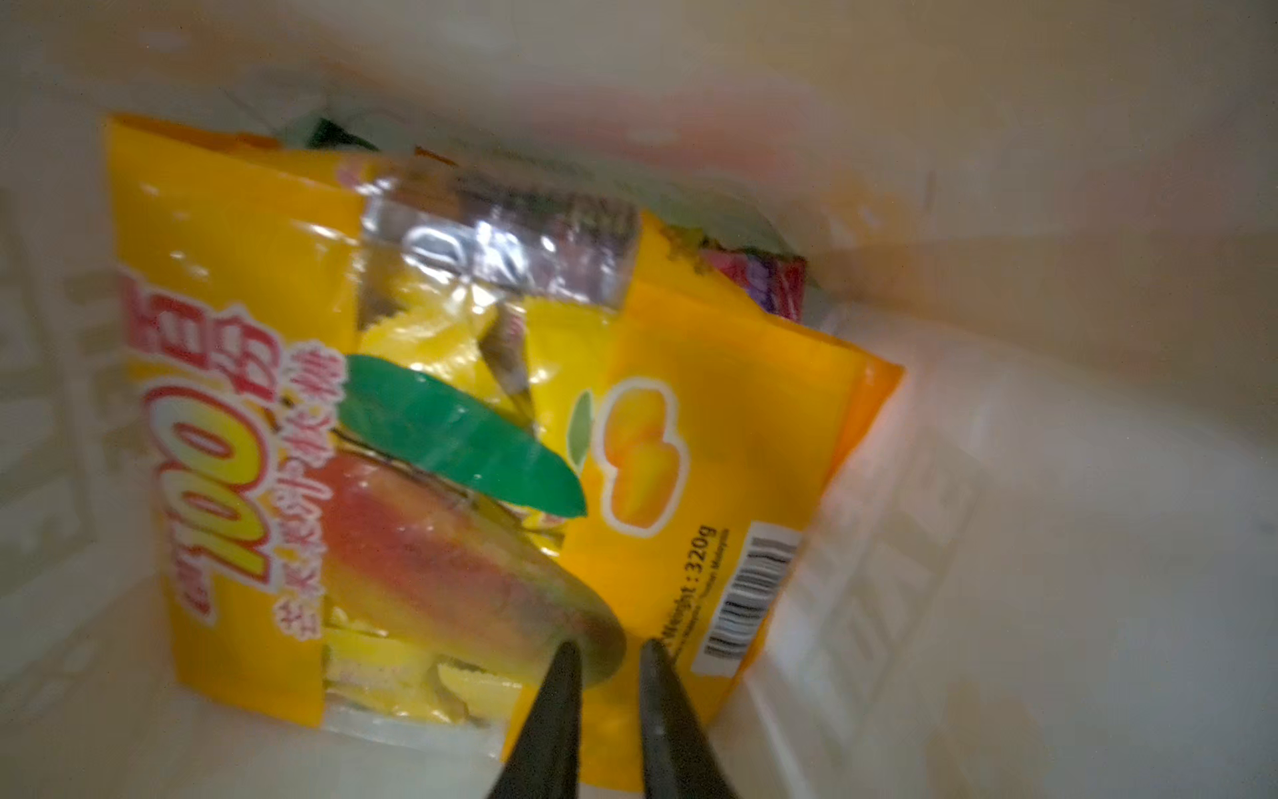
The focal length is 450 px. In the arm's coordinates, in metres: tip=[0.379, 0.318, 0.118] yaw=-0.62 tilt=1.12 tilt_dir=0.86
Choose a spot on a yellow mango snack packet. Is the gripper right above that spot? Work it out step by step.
Yellow mango snack packet: at (429, 449)
Spot straight below the gripper: (599, 669)
Offset right in the picture ≈ -0.041 m
Offset up in the picture ≈ 0.031 m
Picture right, in the arm's axes = (cos(yaw), sin(yaw)) = (cos(-0.62), sin(-0.62)) = (0.814, -0.581)
Picture up, in the arm's axes = (-sin(yaw), cos(yaw)) = (0.581, 0.814)
Move = offset right · picture right + offset up · picture up = -0.041 · (0.814, -0.581) + 0.031 · (0.581, 0.814) = (-0.015, 0.049) m
New position = tip + move = (0.379, 0.318) + (-0.015, 0.049) = (0.364, 0.367) m
Distance to move = √((-0.015)² + 0.049²) = 0.051 m
Lined up (within 0.02 m)? 0.051 ≥ 0.02, so no
